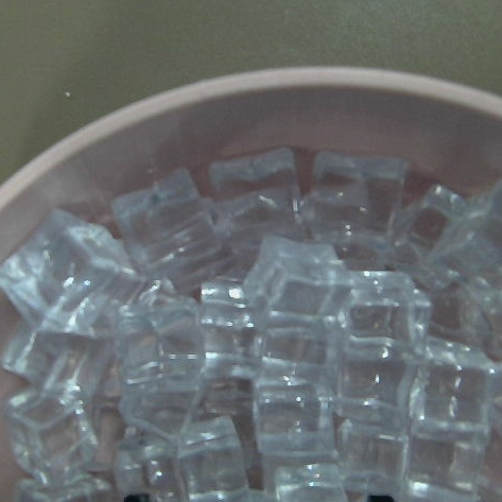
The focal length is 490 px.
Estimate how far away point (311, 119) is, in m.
0.134
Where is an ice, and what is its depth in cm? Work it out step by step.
Location: (47, 416)
Endpoints: (12, 444), (91, 426)
Size in the image = √((91 − 12)² + (444 − 426)²) = 81 px
Real size ≈ 2.3 cm
Distance = focal length × real size ÷ size in the image = 490 × 2.3 ÷ 81 = 13.9 cm
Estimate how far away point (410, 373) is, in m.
0.147
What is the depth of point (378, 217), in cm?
14.2
